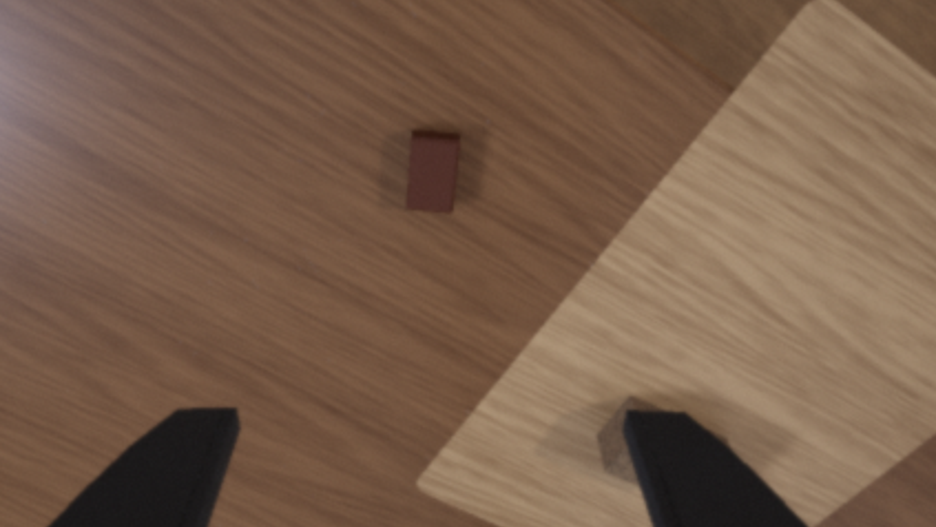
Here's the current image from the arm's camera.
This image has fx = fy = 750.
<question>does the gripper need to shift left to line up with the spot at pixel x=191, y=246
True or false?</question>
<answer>True</answer>
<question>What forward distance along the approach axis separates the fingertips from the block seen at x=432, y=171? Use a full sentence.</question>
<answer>The remaining forward travel before the fingers are even with the block seen at x=432, y=171 is 26.1cm.</answer>
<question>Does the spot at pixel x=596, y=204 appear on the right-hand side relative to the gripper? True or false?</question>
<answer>True</answer>
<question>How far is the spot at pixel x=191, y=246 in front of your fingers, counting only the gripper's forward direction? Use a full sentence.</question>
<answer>The axial distance from the jaws to the spot at pixel x=191, y=246 is 27.9cm.</answer>
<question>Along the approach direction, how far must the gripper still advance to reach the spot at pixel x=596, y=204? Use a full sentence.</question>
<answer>The approach depth from the fingertips to the spot at pixel x=596, y=204 is about 27.2cm.</answer>
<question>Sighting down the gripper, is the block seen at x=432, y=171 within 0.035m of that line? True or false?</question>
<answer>False</answer>
